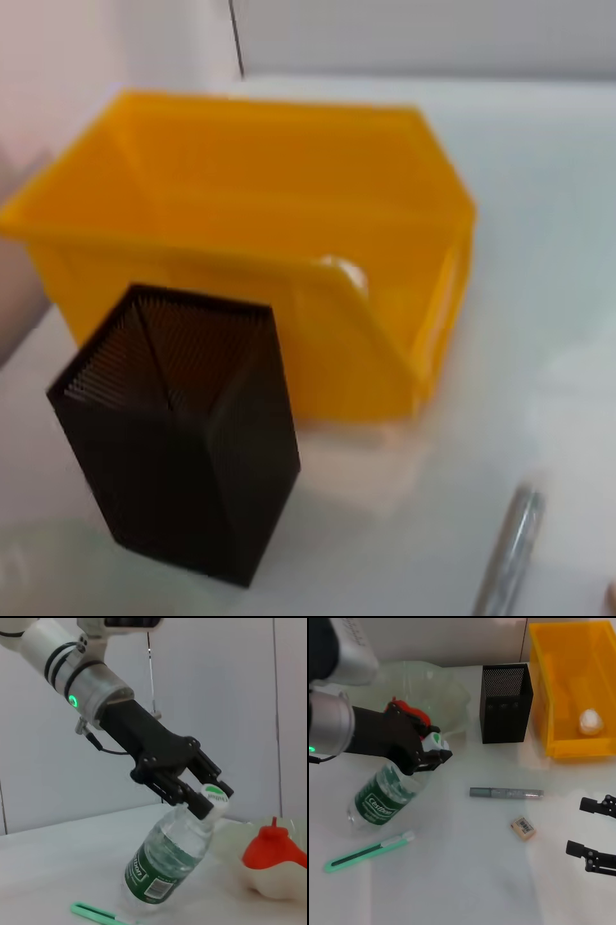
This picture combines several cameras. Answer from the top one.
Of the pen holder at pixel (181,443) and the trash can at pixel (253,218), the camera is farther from the trash can.
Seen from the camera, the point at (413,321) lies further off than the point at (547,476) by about 7.6 cm.
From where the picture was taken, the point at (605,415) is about 41.1 cm away.
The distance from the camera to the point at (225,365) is 36.5 cm.
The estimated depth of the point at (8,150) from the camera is 48.7 cm.
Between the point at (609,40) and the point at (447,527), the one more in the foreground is the point at (447,527).
